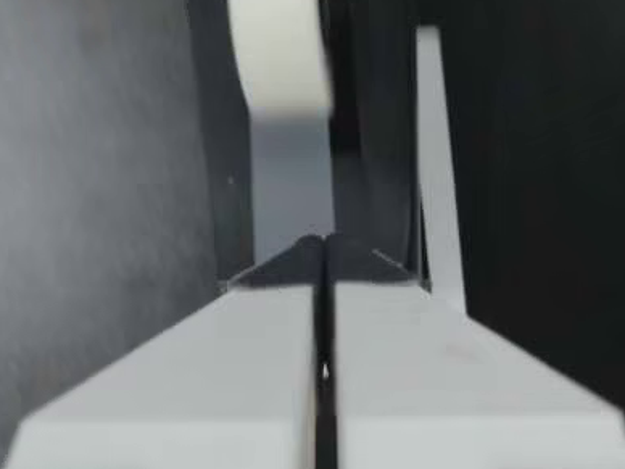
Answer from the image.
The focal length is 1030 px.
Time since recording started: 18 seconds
### Let me know the depth of point column 490, row 126. (Unit: meters)
It's 0.291 meters away.

### Where along the depth axis is the thin white strip seen at column 434, row 149, counting from the camera? (Unit: meters)
Approximately 0.290 meters.

### Tell me the distance between point column 184, row 147 and the thin white strip seen at column 434, row 149. (Unit: meters)
roughly 0.072 meters

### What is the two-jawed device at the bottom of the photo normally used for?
Gripping and holding objects

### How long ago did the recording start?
18 seconds

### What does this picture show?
A blurry close view of two white gripper jaws with dark tips, with pale strips against a dark background beyond them.

